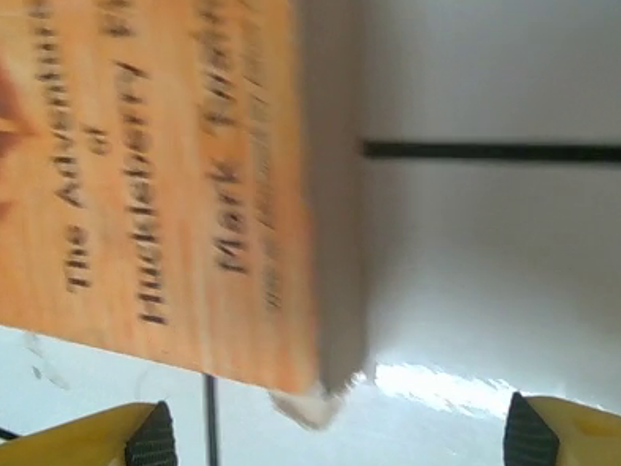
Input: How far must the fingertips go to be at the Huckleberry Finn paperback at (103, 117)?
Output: 84 mm
